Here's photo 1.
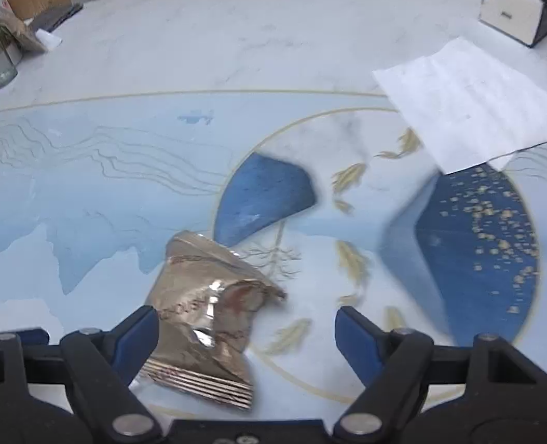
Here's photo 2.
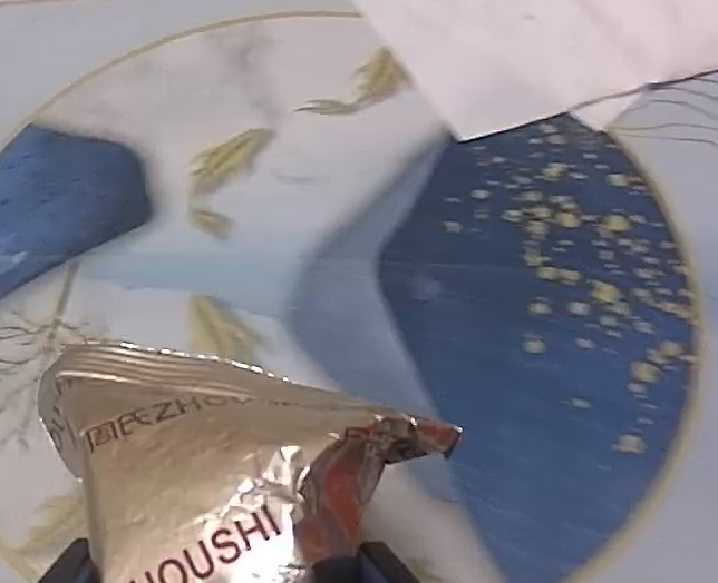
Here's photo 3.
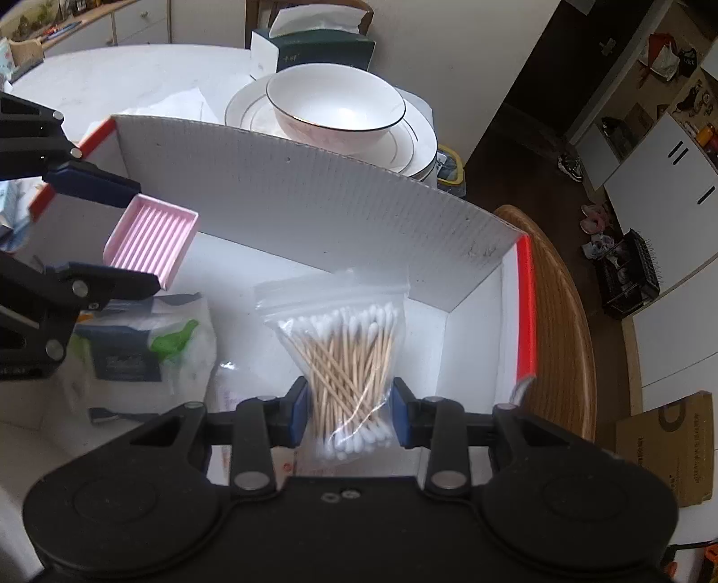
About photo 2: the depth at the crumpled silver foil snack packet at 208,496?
124 millimetres.
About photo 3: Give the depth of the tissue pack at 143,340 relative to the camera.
150 millimetres.
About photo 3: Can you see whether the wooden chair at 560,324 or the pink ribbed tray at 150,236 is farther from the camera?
The wooden chair.
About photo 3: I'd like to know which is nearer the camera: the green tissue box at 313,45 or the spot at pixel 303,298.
The spot at pixel 303,298.
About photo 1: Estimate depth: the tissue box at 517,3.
361 millimetres.
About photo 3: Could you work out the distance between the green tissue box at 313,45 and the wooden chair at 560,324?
417 millimetres.
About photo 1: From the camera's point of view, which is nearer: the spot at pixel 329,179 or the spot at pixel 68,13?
The spot at pixel 329,179.
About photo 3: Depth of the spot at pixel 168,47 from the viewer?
400 millimetres.
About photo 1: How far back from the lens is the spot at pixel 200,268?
223 millimetres.
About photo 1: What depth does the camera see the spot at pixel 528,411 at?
52 millimetres.
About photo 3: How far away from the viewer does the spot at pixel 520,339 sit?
147 millimetres.
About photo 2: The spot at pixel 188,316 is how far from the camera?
244 millimetres.
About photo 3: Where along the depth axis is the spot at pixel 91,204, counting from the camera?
168 millimetres.
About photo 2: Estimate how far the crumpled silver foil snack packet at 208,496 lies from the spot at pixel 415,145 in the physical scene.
187 millimetres.
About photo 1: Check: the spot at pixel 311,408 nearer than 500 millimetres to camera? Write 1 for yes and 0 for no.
1
